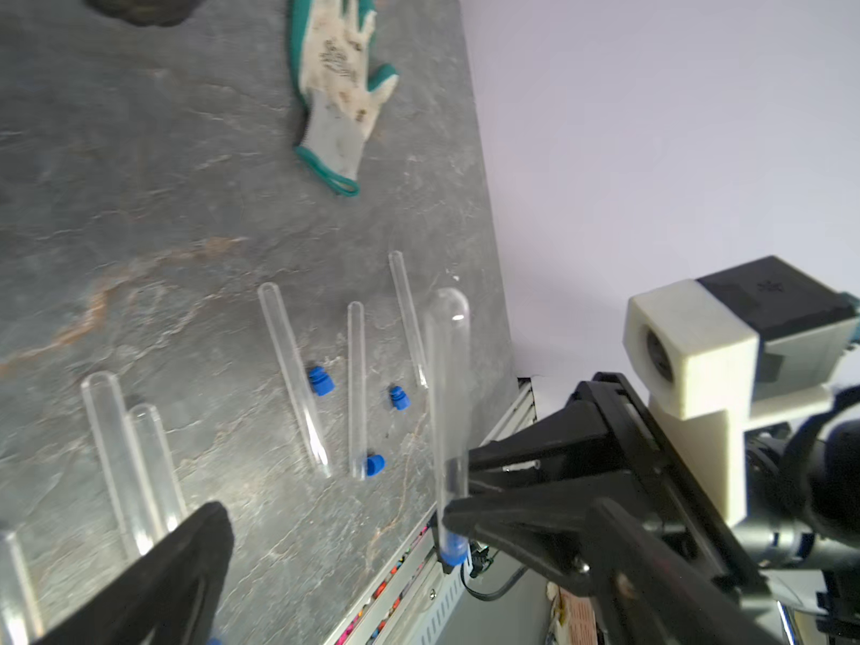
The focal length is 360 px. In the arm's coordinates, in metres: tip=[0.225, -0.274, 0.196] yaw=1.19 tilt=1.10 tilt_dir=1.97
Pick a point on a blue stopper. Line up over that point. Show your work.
Blue stopper: pixel (455, 549)
Where the gripper would land: (136, 462)
Offset right in the picture ≈ 0.066 m
Offset up in the picture ≈ -0.027 m
Picture right, in the arm's axes = (cos(yaw), sin(yaw)) = (cos(1.19), sin(1.19)) = (0.372, 0.928)
Picture up, in the arm's axes = (-sin(yaw), cos(yaw)) = (-0.928, 0.372)
Move = offset right × picture right + offset up × picture up = 0.066 × (0.372, 0.928) + (-0.027) × (-0.928, 0.372) = (0.050, 0.051) m
New position = tip + move = (0.225, -0.274) + (0.050, 0.051) = (0.275, -0.223) m
Length of the move = √(0.050² + 0.051²) = 0.071 m
Lined up already (within 0.02 m)? 0.071 ≥ 0.02, so no
